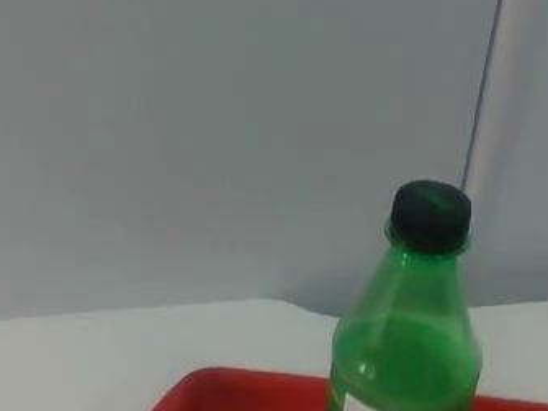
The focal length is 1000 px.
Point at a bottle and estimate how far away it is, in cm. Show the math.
Position in the image: (406, 352)
Edge pixels: (330, 382), (471, 398)
Apparent size = √((471 − 330)² + (398 − 382)²) = 142 px
Real size ≈ 5.7 cm
Depth = focal length × real size / apparent size = 1000 × 5.7 / 142 = 40.1 cm
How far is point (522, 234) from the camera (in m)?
0.71
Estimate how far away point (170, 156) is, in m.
0.62
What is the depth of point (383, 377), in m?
0.40
